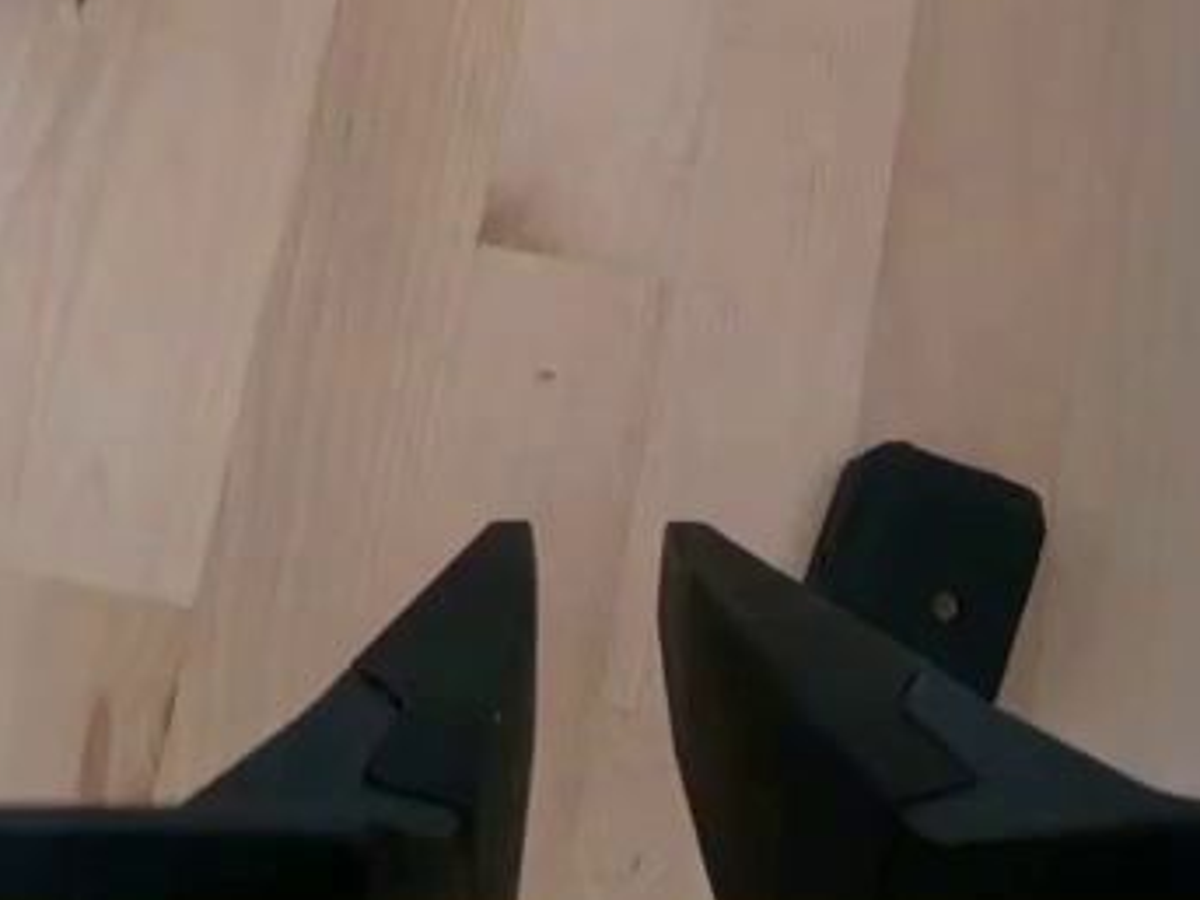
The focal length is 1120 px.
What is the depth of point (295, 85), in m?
0.280
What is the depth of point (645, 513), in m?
0.260
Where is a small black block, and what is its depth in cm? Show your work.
Position in the image: (942, 562)
Opposite edges: (824, 527), (1025, 599)
Apparent size = sqrt((1025 - 824)^2 + (599 - 527)^2) = 214 px
Physical size ≈ 4.2 cm
Depth = focal length * physical size / apparent size = 1120 * 4.2 / 214 = 22.0 cm
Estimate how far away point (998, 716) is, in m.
0.068
